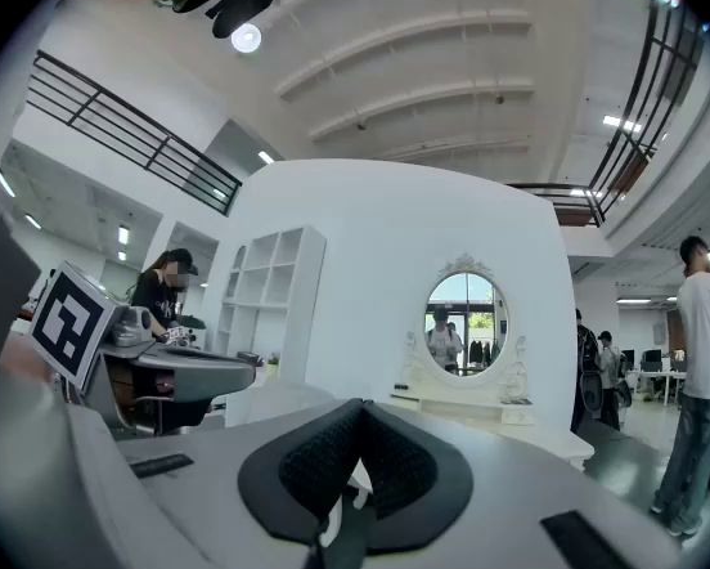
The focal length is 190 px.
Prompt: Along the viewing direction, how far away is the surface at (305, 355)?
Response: Roughly 133cm from the viewpoint.

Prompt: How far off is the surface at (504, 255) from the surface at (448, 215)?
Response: I get 44cm.

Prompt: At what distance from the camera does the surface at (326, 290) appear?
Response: Approximately 144cm.

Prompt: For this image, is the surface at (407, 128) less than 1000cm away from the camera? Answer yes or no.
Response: Yes

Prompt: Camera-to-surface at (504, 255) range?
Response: I'd say 93cm.

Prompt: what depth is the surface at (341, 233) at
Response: The depth is 155cm.

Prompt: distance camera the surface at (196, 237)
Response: It's 280cm away.

